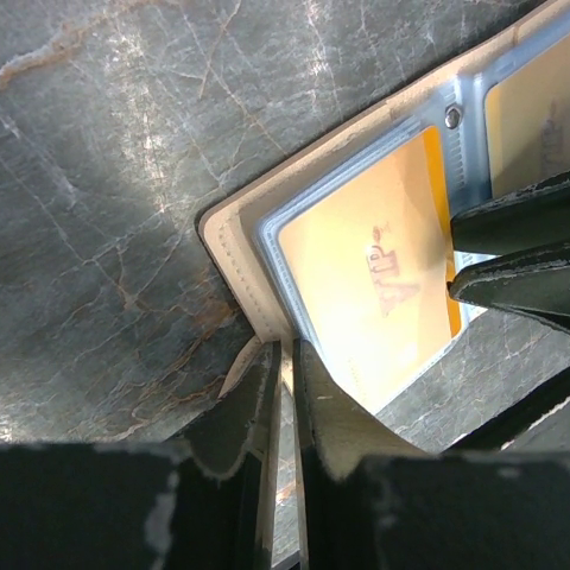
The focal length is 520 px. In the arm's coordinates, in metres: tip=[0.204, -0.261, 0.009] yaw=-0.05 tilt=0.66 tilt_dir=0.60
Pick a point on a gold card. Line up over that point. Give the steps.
Gold card: at (366, 246)
Going straight down, the gripper lands at: (276, 342)
Offset right in the picture ~ 0.024 m
Offset up in the picture ~ 0.028 m
Picture right, in the arm's axes = (cos(yaw), sin(yaw)) = (cos(-0.05), sin(-0.05)) = (0.999, -0.050)
Picture up, in the arm's axes = (-sin(yaw), cos(yaw)) = (0.050, 0.999)
Move = offset right * picture right + offset up * picture up = 0.024 * (0.999, -0.050) + 0.028 * (0.050, 0.999) = (0.025, 0.027) m
Goal = tip + move = (0.204, -0.261) + (0.025, 0.027) = (0.229, -0.234) m
Distance to move = sqrt(0.025**2 + 0.027**2) = 0.037 m
Lined up before the move (within 0.02 m)? 0.037 >= 0.02, so no
